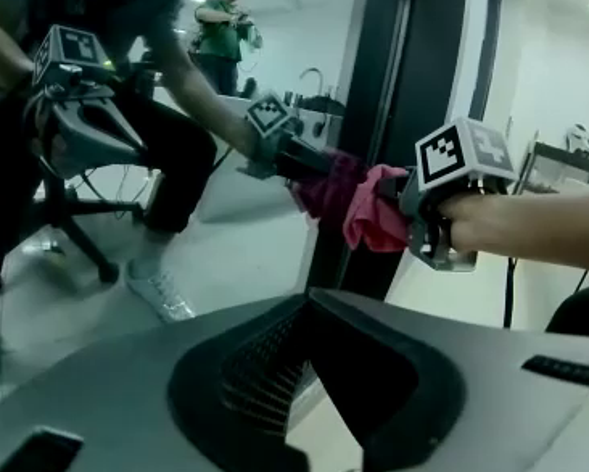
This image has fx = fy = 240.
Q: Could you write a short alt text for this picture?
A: A gripper's-eye view of a hand-held device with a marker cube holding a bright cloth up to a mirror.
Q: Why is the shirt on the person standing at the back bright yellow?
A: It isn't yellow; the shirt is green.
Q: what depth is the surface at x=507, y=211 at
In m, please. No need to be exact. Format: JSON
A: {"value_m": 0.17}
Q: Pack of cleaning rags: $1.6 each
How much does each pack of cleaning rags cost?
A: $1.6
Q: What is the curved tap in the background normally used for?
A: Running water into a sink
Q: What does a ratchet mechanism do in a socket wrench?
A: It lets the handle swing back freely while turning the fastener in only one direction.
